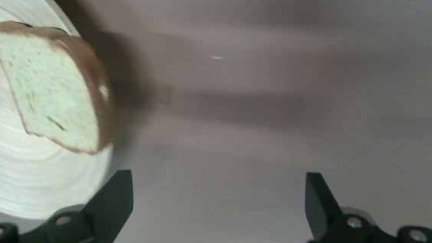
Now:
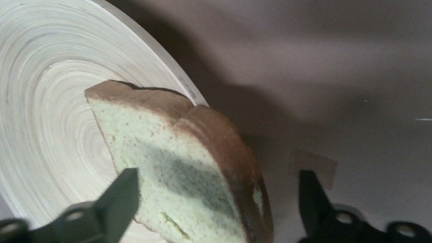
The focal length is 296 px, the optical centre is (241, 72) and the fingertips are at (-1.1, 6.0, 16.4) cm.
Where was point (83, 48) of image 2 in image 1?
out of view
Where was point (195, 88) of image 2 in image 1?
[73, 27]
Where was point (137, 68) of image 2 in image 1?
[32, 11]
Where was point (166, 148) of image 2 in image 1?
[48, 63]
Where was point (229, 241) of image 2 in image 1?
[87, 120]
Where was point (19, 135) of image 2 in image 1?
out of view
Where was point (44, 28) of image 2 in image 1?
out of view
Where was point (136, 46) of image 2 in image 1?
out of view
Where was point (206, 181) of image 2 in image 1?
[72, 82]
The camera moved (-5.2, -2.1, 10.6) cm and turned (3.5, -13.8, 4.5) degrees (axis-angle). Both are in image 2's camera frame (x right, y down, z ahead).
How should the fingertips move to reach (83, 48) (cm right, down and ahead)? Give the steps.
Same point in image 1: out of view, so can't triangulate
Depth by eye: about 21.0 cm
Right of the camera = (x - centre x) * depth / focal length = (83 - 241) * 21.0 / 296 = -11.2 cm
Down from the camera = (y - centre y) * depth / focal length = (48 - 72) * 21.0 / 296 = -1.7 cm
From the fingertips = (right, down, depth) - fingertips = (-11.2, -1.7, 21.0) - (-1.1, 6.0, 16.4) = (-10.1, -7.7, 4.6) cm
Between the fingers? no
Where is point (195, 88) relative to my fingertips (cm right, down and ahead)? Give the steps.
Same point in image 1: (73, 27)
Lens distortion: small
Corrected for the turn = (73, 27) rotated by (-3.5, 13.8, -4.5) degrees = (156, 58)
Parallax in x = 156 - 195 = -39 px
Pixels from centre = 156 - 241 = -85 px
Depth = (focal length * move right - pixels from centre * move ahead) / parallax = (296 * (-5.2) - (-85) * 10.6) / (-39) = (-1539.2 - (-901)) / (-39) = -638.2 / (-39) = 16.4 cm
Right of the camera = (x - centre x) * depth / focal length = (195 - 241) * 16.4 / 296 = -2.5 cm
Down from the camera = (y - centre y) * depth / focal length = (88 - 72) * 16.4 / 296 = 0.9 cm
From the fingertips = (right, down, depth) - fingertips = (-2.5, 0.9, 16.4) - (-1.1, 6.0, 16.4) = (-1.4, -5.1, 0.0) cm
Between the fingers? no
